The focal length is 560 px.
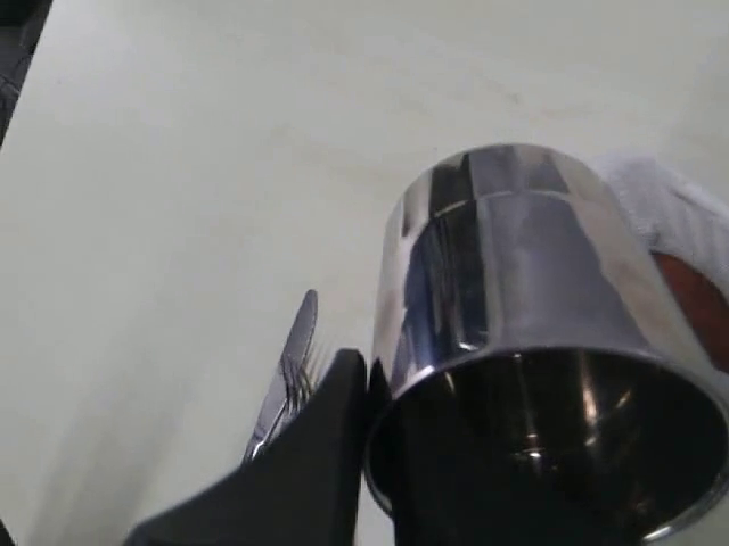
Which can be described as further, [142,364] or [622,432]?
[142,364]

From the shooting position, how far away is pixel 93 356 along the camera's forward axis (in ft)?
1.551

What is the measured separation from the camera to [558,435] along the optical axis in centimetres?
13.8

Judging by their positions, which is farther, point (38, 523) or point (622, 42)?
point (38, 523)

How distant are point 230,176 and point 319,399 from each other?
13.37 inches

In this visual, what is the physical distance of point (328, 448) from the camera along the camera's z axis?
77 mm

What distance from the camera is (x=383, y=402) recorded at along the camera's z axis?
0.319 ft

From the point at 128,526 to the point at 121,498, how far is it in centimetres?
2.1

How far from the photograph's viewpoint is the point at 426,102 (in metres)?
0.327

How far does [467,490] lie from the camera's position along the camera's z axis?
0.219ft

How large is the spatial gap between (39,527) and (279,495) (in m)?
0.546

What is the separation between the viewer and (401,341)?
0.105 meters

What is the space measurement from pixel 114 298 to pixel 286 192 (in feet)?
0.639

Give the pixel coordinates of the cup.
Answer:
(513, 261)

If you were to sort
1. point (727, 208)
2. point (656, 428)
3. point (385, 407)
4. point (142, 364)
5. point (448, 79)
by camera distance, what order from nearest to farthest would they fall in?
point (385, 407) → point (656, 428) → point (727, 208) → point (448, 79) → point (142, 364)

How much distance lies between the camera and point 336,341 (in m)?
0.341

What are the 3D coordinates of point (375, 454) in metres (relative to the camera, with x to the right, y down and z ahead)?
(0.002, 0.037, 0.103)

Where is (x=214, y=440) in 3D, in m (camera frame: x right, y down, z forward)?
(-0.101, 0.130, 0.386)
